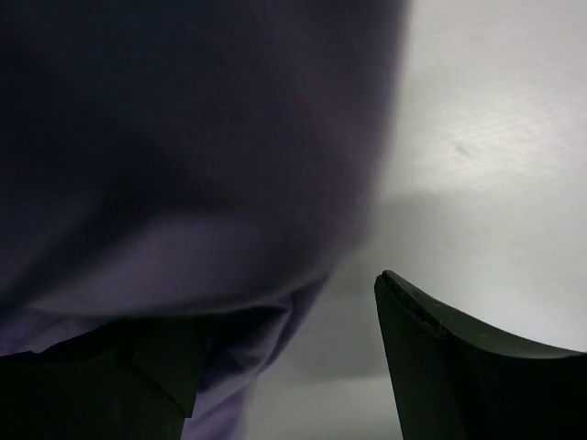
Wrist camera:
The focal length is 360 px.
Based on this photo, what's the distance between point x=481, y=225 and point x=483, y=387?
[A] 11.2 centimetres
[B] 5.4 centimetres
A
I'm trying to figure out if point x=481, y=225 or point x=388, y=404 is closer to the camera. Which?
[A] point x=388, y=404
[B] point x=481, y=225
B
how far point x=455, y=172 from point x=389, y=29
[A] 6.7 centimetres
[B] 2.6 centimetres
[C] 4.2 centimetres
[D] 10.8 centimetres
A
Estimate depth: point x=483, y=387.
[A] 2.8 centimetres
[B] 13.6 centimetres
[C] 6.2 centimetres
C
